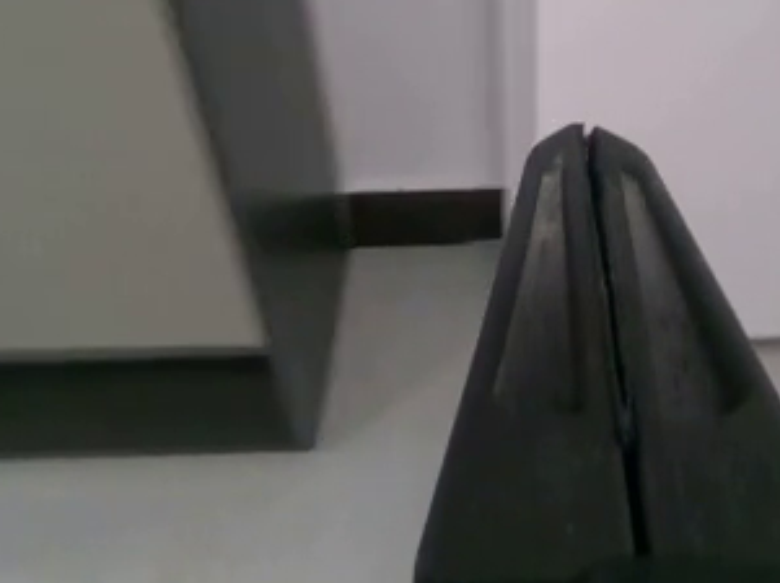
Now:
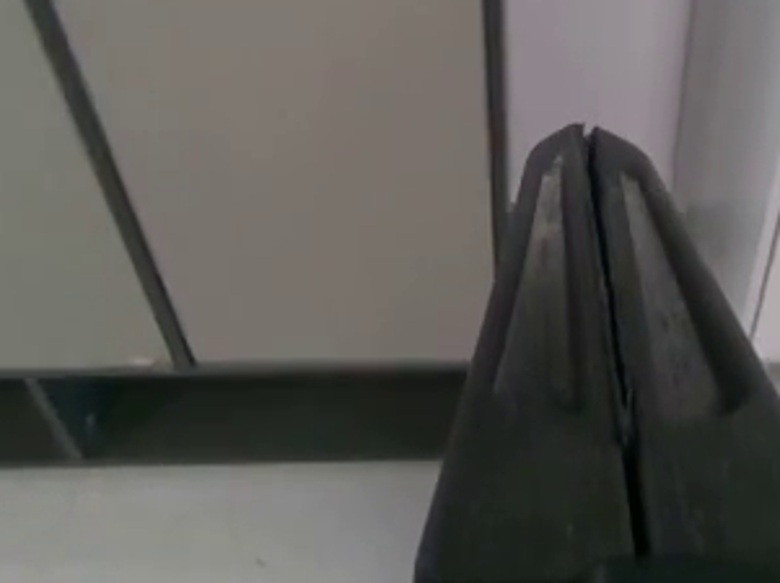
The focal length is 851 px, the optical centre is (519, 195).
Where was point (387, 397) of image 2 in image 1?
[178, 388]
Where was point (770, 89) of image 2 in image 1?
[502, 52]
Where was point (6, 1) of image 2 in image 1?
out of view
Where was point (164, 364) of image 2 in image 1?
out of view
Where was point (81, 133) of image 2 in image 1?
out of view
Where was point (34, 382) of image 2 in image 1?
out of view
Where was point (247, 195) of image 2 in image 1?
out of view
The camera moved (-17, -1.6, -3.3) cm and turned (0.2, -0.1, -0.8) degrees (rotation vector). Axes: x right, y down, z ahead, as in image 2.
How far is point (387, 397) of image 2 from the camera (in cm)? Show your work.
Match in image 1: (178, 388)
Lens distortion: small
Without the rotation = (178, 388) rotated by (-0.2, 0.1, 0.8) degrees = (177, 386)
Disparity in x = 177 − 387 = -210 px
Pixels from centre = 177 − 519 = -342 px
Depth = (focal length × move right − pixels from centre × move ahead) ÷ disparity = (851 × (-17) − (-342) × (-3.3)) ÷ (-210) = (-14467 − 1128.6) ÷ (-210) = -15595.6 ÷ (-210) = 74.3 cm
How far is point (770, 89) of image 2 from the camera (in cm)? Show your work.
Match in image 1: (502, 52)
Lens distortion: small
Without the rotation = (502, 52) rotated by (-0.2, 0.1, 0.8) degrees = (505, 55)
Disparity in x = 505 − 770 = -265 px
Pixels from centre = 505 − 519 = -14 px
Depth = (focal length × move right − pixels from centre × move ahead) ÷ disparity = (851 × (-17) − (-14) × (-3.3)) ÷ (-265) = (-14467 − 46.2) ÷ (-265) = -14513.2 ÷ (-265) = 54.8 cm
